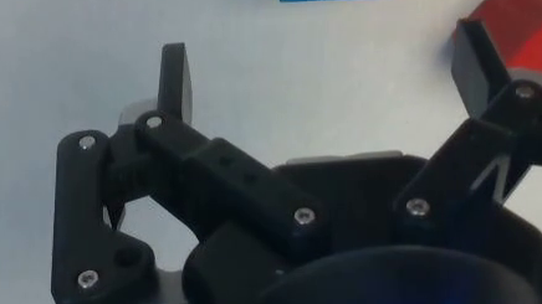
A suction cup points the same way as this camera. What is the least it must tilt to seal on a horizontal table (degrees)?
~41°.
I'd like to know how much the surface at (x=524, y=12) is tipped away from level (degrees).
~90°.
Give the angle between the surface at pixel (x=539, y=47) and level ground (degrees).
~5°.
